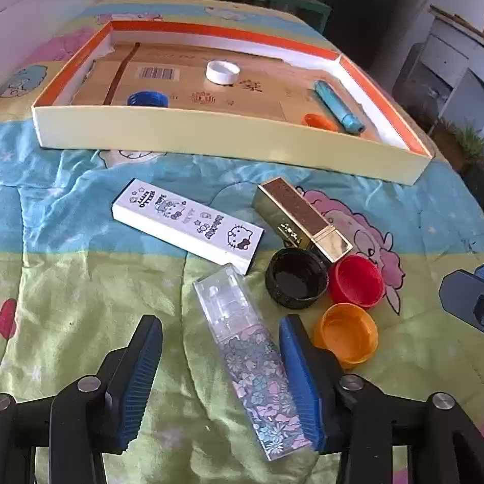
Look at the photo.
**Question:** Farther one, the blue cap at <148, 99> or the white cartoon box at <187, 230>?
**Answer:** the blue cap

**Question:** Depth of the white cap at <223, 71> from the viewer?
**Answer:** ~0.272m

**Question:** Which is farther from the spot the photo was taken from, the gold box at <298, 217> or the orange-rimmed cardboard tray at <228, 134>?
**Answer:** the orange-rimmed cardboard tray

